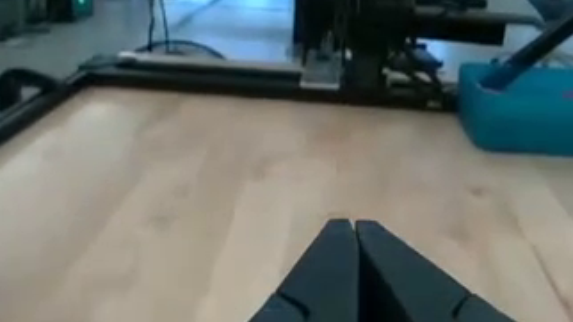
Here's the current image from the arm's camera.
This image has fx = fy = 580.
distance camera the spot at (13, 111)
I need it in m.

Approx. 0.626 meters

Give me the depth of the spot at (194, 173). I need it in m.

Approx. 0.543 meters

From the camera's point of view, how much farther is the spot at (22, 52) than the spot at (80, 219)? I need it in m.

Approx. 3.560 meters

